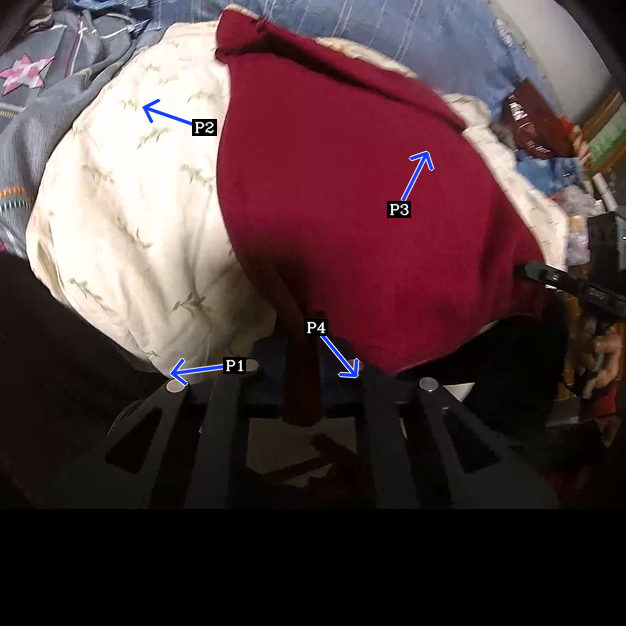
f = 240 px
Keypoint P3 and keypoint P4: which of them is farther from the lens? Keypoint P3 lies farther out.
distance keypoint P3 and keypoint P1 I get 0.26 meters.
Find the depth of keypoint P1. Around 0.12 meters.
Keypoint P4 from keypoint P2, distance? 0.22 meters or so.
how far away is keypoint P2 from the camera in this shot About 0.13 meters from the camera.
